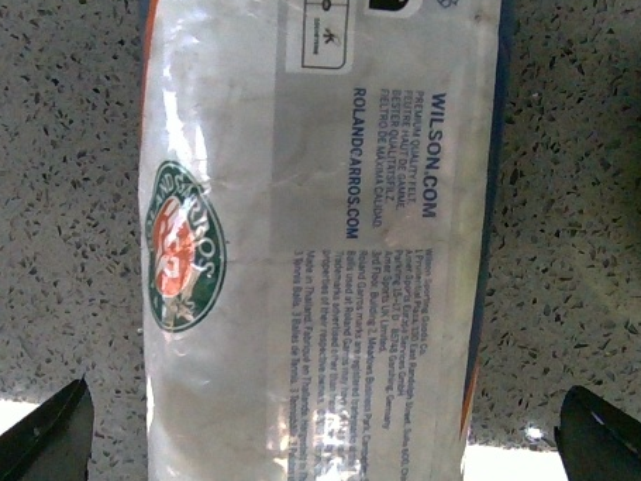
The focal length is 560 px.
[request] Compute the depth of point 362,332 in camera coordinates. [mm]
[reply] 90 millimeters.
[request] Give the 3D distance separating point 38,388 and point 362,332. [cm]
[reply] approx 13.0 centimeters
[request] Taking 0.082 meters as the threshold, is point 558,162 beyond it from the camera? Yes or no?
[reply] yes
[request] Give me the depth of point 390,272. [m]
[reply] I'd estimate 0.090 meters.
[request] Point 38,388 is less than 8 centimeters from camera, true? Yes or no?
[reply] no
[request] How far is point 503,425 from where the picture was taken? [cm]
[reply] About 16.6 centimeters from the camera.
